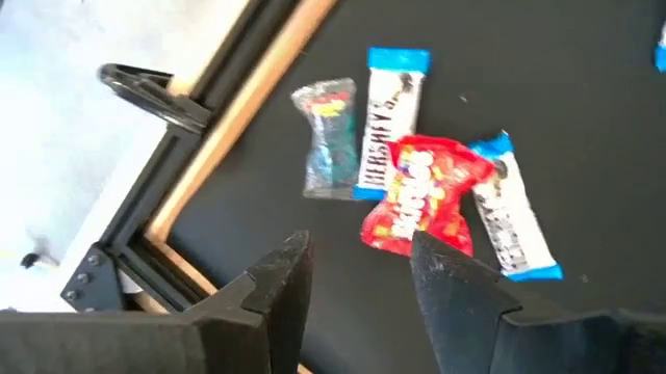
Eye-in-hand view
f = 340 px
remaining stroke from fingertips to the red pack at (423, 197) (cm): 8.3
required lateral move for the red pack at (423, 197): right
